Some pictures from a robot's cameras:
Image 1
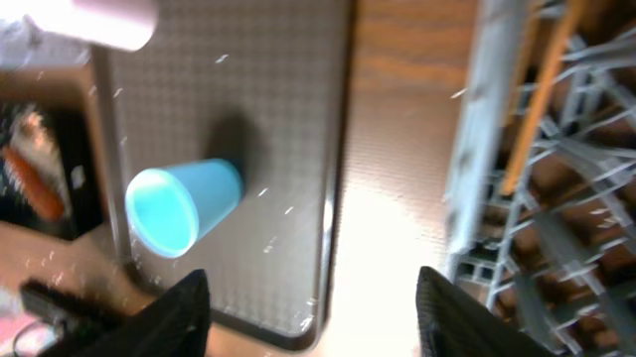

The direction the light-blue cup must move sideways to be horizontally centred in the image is right.
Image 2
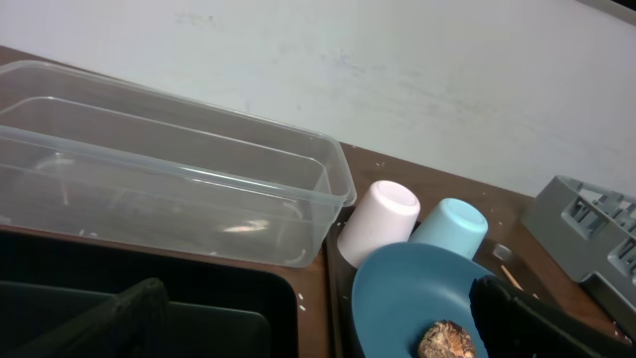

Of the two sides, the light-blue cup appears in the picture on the right.
